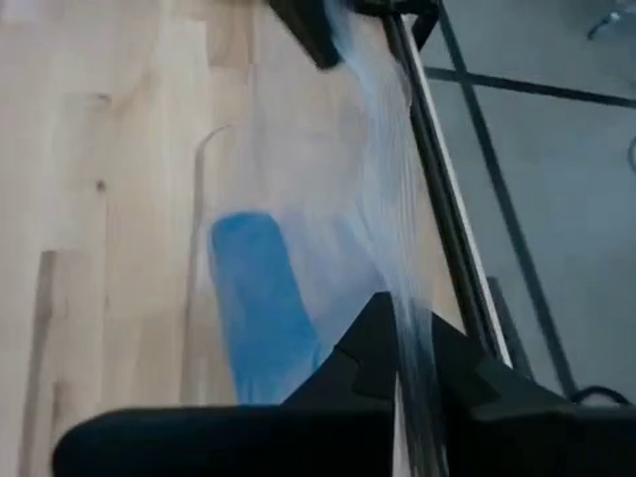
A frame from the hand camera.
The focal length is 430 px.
Question: How much distance separates the camera from the spot at pixel (183, 172) (cm)? Use a full sentence.
Answer: Measured from the camera, the spot at pixel (183, 172) is 40.4 centimeters away.

Question: How much distance separates the camera from the spot at pixel (463, 371) (cm)? Use a full sentence.
Answer: Measured from the camera, the spot at pixel (463, 371) is 6.6 centimeters away.

Question: How much distance separates the camera from the spot at pixel (133, 66) (cm)? Use a full sentence.
Answer: Measured from the camera, the spot at pixel (133, 66) is 43.6 centimeters away.

Question: How much distance separates the camera from the spot at pixel (486, 122) (cm)? Use a full sentence.
Answer: Measured from the camera, the spot at pixel (486, 122) is 185.3 centimeters away.

Question: How much distance separates the camera from the spot at pixel (104, 217) (cm)? Use a full sentence.
Answer: Measured from the camera, the spot at pixel (104, 217) is 36.9 centimeters away.

